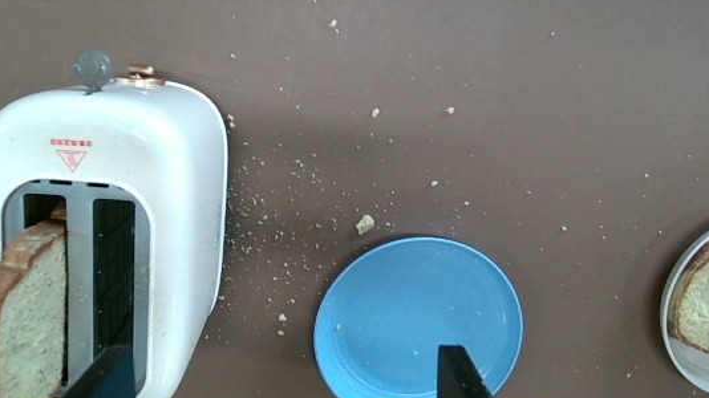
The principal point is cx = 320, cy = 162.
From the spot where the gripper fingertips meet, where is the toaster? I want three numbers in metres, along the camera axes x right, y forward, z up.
(-0.103, 0.137, 0.069)
